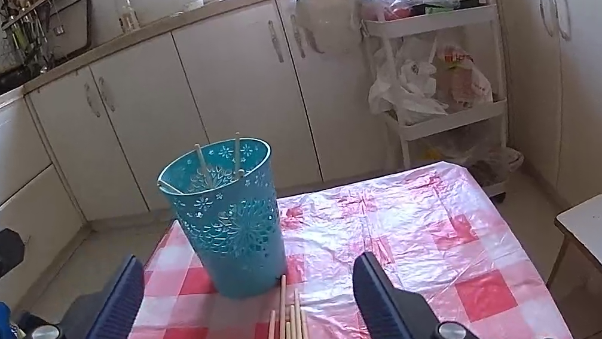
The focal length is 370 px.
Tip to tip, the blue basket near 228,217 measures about 19.2 centimeters.
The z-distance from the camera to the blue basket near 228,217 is 36.5 centimeters.
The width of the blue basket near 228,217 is 10.5 centimeters.
